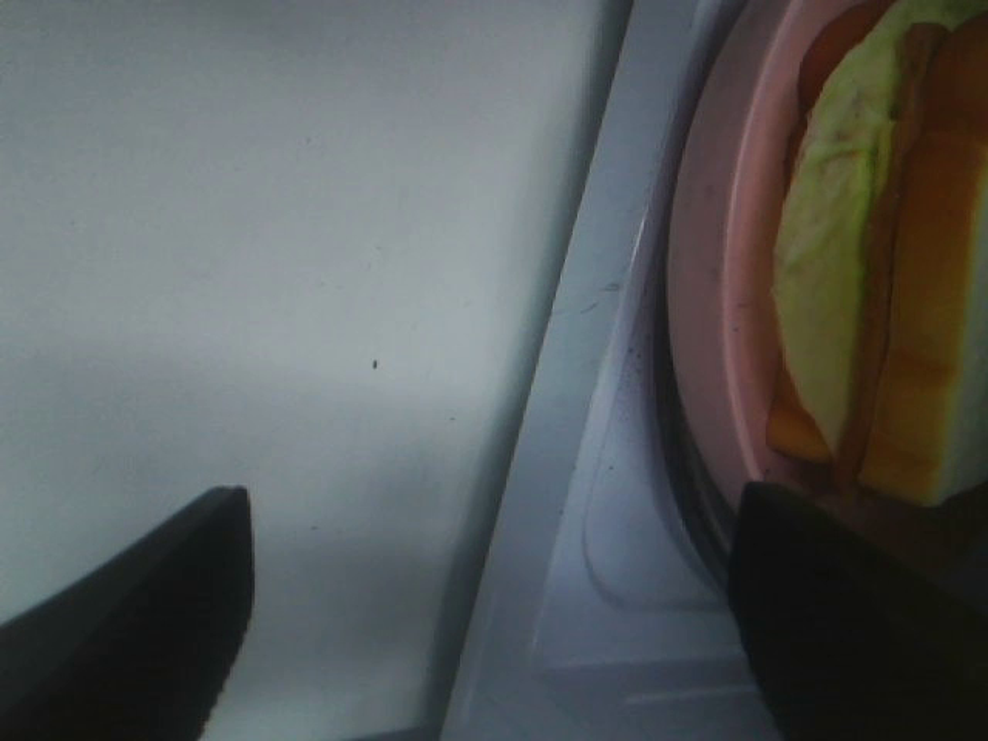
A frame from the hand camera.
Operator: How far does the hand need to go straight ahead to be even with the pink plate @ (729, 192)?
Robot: 3.4 inches
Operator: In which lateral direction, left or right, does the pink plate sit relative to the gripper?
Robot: Right
